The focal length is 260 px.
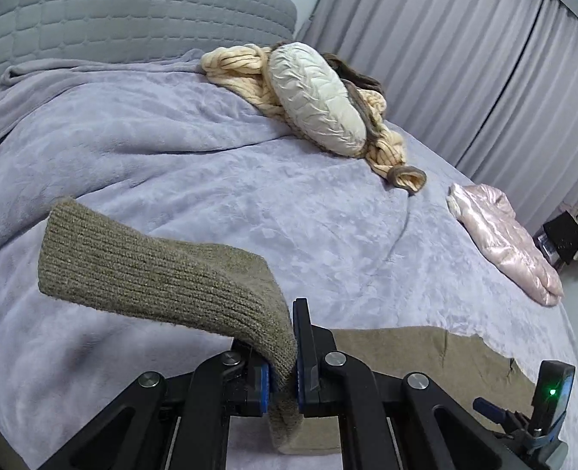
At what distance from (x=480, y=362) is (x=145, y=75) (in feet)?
2.97

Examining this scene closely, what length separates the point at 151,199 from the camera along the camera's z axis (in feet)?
1.02

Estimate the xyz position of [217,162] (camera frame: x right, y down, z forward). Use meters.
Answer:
(-0.128, -0.131, 0.453)

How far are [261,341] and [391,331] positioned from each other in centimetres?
27.0

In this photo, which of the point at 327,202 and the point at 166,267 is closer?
the point at 166,267

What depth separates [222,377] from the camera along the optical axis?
6.7 cm

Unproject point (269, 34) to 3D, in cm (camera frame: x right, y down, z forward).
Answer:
(-9.2, -99.1, 102.9)

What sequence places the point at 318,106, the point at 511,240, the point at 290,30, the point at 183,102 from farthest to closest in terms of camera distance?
the point at 290,30 > the point at 511,240 > the point at 318,106 > the point at 183,102

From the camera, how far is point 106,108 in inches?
12.61

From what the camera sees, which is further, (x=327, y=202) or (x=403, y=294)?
(x=327, y=202)

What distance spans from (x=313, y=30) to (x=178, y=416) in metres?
2.26

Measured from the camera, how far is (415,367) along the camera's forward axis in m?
0.27

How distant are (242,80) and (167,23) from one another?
379mm

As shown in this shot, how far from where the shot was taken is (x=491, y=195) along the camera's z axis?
39.21 inches

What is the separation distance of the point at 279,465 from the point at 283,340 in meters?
0.18

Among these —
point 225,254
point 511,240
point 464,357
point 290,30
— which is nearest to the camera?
point 225,254

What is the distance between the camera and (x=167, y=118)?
410mm

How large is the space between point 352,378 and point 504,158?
78.61 inches

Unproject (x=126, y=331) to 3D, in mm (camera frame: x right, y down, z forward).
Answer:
(-147, 87, 196)

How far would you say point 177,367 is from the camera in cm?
19.6

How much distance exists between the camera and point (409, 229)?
51.9 centimetres

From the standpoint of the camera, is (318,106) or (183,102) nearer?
(183,102)

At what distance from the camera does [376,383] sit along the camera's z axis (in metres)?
0.07
